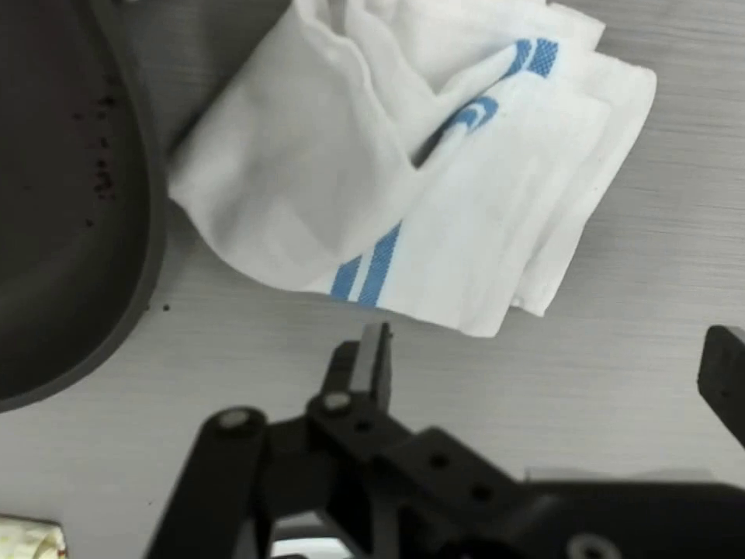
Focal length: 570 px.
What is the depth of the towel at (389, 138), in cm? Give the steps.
Actual size ~ 18.1 cm
Endpoints: (219, 97), (604, 191)
Apparent size = sqrt((604 - 219)**2 + (191 - 97)**2) = 396 px
Depth = focal length * actual size / apparent size = 570 * 18.1 / 396 = 26.1 cm
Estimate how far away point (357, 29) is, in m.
0.230
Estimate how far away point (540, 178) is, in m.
0.268
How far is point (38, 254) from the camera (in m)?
0.290
